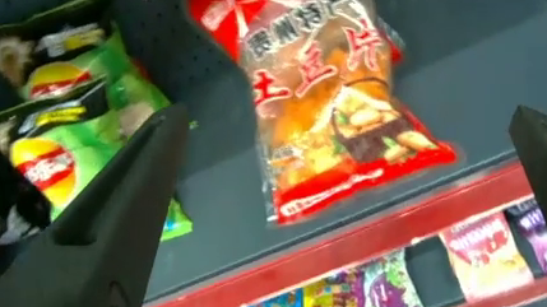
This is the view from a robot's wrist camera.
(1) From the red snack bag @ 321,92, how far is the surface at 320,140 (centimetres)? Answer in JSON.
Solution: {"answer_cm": 4.4}
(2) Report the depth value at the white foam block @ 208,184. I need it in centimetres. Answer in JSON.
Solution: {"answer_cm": null}
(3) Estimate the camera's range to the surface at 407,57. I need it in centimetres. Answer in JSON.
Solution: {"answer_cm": 45.5}
